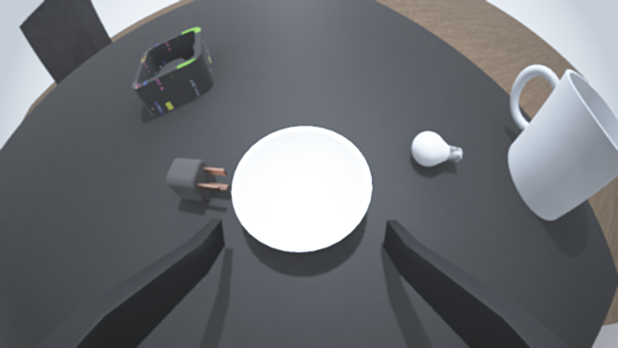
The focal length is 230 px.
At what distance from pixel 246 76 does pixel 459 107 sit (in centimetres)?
23.1

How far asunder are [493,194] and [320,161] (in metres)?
0.147

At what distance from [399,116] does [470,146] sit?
2.87 inches

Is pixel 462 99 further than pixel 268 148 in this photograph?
Yes

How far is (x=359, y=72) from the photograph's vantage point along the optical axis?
229 millimetres

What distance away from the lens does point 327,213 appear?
149mm

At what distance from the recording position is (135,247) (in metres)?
0.145

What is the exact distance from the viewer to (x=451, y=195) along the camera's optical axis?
0.152 meters

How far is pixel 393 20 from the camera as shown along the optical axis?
30.7 cm

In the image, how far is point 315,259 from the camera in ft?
0.454

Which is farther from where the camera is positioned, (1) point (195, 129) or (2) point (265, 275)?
(1) point (195, 129)

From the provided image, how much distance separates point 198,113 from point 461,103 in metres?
0.274

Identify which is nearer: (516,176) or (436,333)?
(436,333)

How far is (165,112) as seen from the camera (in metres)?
0.222

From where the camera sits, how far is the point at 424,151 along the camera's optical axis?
0.492 feet

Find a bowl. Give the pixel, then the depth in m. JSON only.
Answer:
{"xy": [301, 188], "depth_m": 0.159}

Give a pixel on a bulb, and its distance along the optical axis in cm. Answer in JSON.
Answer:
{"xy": [434, 150], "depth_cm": 14.7}

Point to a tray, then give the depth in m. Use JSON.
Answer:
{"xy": [177, 78], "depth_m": 0.199}

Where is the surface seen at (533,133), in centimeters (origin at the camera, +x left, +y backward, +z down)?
(-18.6, -12.7, -3.3)

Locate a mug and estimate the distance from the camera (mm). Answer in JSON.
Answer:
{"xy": [552, 144], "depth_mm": 103}

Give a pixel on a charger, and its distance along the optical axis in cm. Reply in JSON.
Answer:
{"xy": [192, 179], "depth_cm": 13.9}

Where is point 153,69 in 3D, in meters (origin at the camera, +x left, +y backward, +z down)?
(0.210, -0.242, -0.141)
